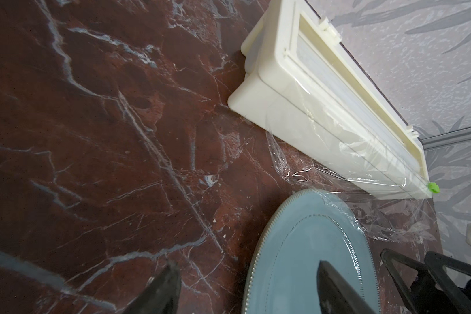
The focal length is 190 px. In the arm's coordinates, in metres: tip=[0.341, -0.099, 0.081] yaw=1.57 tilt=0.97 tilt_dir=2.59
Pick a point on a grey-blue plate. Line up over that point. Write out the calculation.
Grey-blue plate: pixel (311, 231)
Going straight down, the gripper lands at: (192, 255)
Gap right in the image ≈ 0.134 m
Gap up in the image ≈ 0.014 m
Image right, in the arm's axes = (cos(yaw), sin(yaw)) = (cos(1.57), sin(1.57)) = (0.001, 1.000)
Image up, in the arm's axes = (-sin(yaw), cos(yaw)) = (-1.000, 0.001)
Move = gap right × image right + gap up × image up = 0.134 × (0.001, 1.000) + 0.014 × (-1.000, 0.001) = (-0.014, 0.134) m
Target = tip + move = (0.341, -0.099) + (-0.014, 0.134) = (0.327, 0.035) m
Distance to move = √((-0.014)² + 0.134²) = 0.135 m
Lined up already (within 0.02 m)? 0.135 ≥ 0.02, so no
